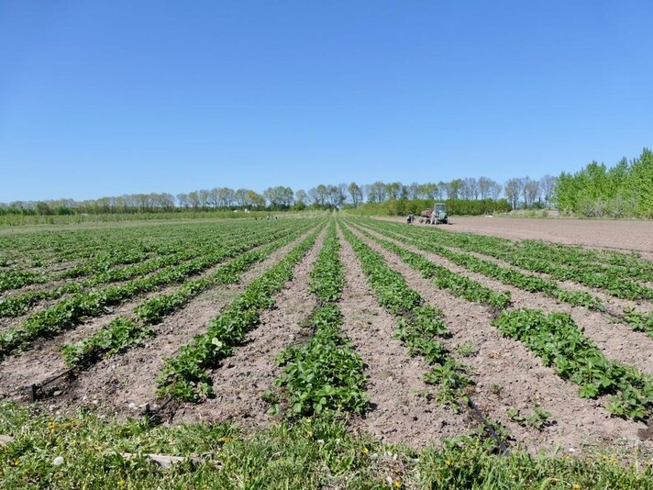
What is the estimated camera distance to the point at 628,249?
72.5 feet

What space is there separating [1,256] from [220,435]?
1037 inches

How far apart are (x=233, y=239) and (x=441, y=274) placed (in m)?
23.1

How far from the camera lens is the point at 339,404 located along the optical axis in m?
4.68

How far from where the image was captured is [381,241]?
2831 centimetres

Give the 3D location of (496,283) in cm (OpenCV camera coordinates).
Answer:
(595, 137, 1269)

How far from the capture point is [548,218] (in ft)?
258

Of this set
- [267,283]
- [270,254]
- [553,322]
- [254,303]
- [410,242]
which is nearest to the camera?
[553,322]

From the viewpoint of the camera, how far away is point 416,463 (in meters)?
3.71

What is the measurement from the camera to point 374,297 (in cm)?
1099

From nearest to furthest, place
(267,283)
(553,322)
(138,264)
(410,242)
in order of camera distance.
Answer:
1. (553,322)
2. (267,283)
3. (138,264)
4. (410,242)

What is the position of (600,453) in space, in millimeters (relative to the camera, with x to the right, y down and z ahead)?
(3008, 2296, 4000)

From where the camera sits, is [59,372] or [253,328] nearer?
[59,372]

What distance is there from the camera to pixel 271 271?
1491cm

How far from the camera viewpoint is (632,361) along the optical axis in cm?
624

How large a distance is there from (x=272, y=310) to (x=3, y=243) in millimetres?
33265

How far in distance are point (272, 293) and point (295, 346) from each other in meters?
4.92

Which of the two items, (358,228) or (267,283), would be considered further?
(358,228)

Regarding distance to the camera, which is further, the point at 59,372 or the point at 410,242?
the point at 410,242

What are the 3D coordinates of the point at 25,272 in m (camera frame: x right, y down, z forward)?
(-13.60, 1.23, 16.07)

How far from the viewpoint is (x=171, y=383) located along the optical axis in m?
5.60

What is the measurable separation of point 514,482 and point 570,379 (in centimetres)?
289

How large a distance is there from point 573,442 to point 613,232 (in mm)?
41031
